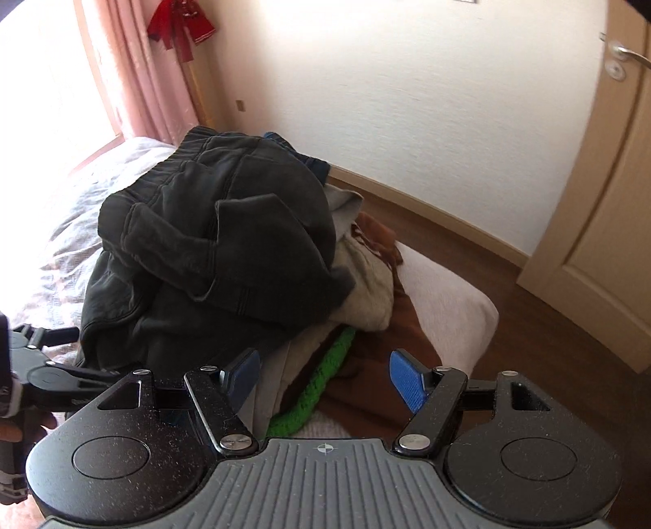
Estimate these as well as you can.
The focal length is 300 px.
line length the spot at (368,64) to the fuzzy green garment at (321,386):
116.9 cm.
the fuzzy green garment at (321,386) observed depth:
32.2 cm.
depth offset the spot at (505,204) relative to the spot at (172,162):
71.0 cm.
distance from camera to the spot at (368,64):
96.0 cm.
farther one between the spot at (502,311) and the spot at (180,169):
The spot at (502,311).
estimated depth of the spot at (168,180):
26.6 cm.
